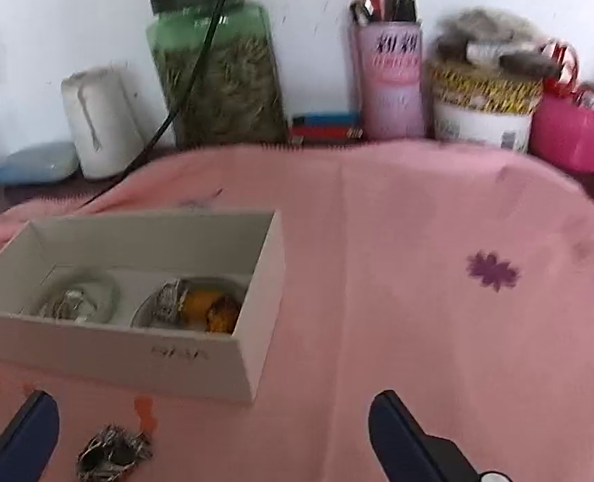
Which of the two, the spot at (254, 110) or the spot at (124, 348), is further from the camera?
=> The spot at (254, 110)
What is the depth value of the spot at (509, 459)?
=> 145 mm
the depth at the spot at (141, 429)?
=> 172 mm
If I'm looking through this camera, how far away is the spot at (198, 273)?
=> 261 mm
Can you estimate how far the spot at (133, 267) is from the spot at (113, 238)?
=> 25 mm
